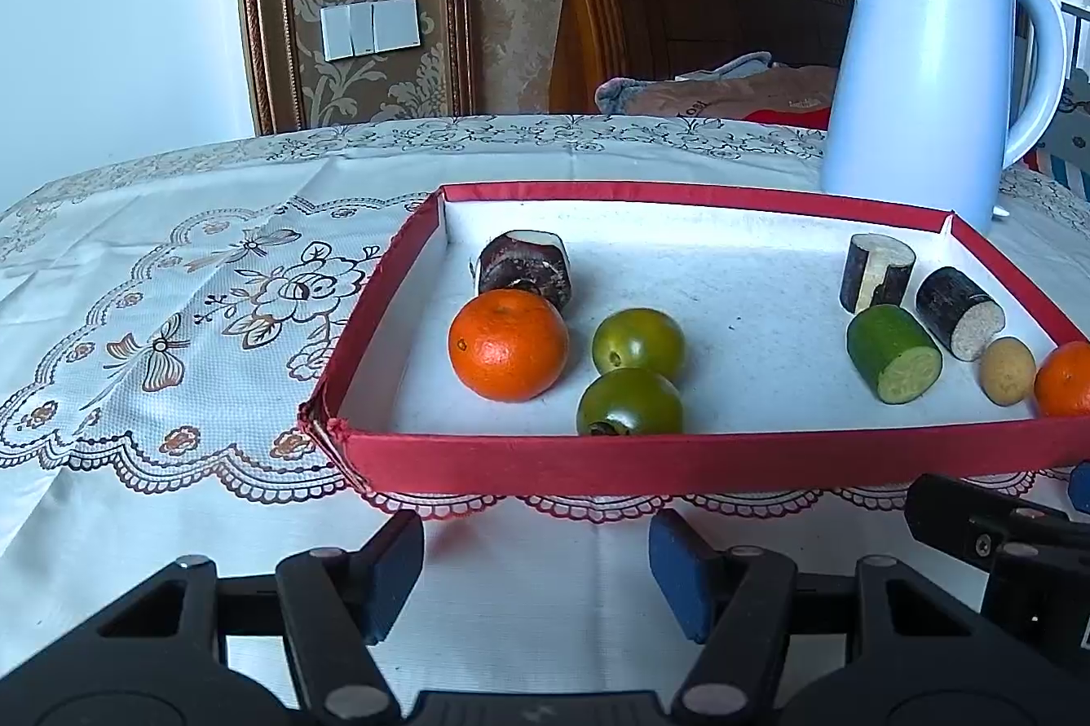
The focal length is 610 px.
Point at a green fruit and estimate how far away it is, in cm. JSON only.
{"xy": [627, 402], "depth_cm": 18.1}
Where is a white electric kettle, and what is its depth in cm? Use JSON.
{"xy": [921, 96], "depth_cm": 32.8}
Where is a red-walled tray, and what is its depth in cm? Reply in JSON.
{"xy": [745, 266], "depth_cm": 30.8}
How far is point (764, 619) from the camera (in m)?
0.08
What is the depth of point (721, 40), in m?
1.34
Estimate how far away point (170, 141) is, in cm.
77.6
